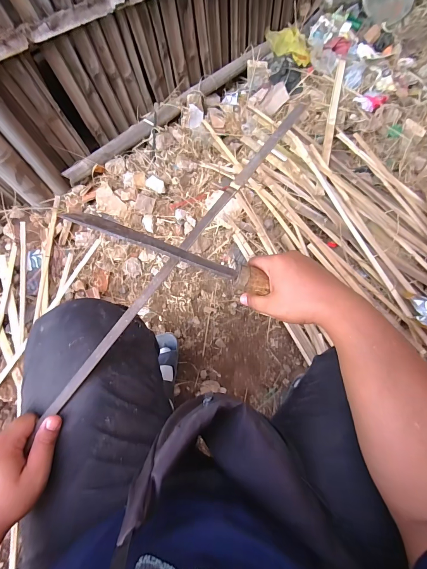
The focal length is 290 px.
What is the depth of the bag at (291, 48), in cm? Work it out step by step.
Edges: (269, 47), (309, 47)
Actual size ~ 13.7 cm
Size in the image = 309 - 269 = 40 px
Depth = focal length * actual size / size in the image = 290 * 13.7 / 40 = 99.3 cm
